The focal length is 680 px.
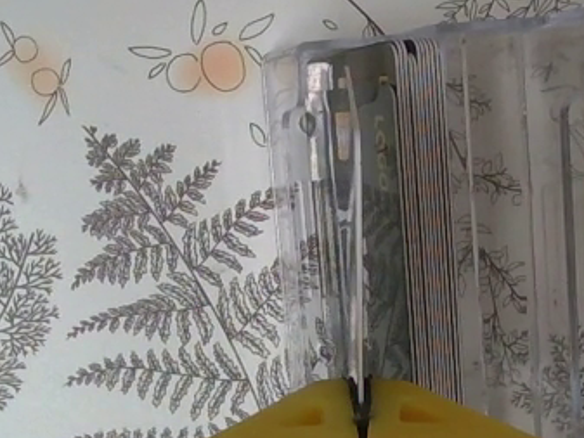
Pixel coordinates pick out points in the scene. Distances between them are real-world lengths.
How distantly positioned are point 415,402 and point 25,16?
13.5cm

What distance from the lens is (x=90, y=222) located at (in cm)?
17.6

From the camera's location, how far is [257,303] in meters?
0.184

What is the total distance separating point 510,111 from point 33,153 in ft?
0.412

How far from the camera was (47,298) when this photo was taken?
0.585 feet

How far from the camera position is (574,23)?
0.180 meters

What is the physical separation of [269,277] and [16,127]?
74 mm

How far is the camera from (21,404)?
7.18 inches

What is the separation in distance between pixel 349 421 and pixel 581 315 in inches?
5.50

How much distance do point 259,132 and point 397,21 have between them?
1.86 inches

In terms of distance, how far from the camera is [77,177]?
17.4cm

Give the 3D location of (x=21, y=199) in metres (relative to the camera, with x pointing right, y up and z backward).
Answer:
(-0.067, 0.005, -0.173)

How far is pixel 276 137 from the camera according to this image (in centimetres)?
17.7

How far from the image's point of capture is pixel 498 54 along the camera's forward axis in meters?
0.179

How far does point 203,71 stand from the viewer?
172 millimetres

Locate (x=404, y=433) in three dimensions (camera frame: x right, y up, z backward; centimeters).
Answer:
(1.3, -2.4, -7.6)

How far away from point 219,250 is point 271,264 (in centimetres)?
1.4

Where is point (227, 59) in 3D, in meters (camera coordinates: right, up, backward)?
(-0.016, 0.041, -0.172)
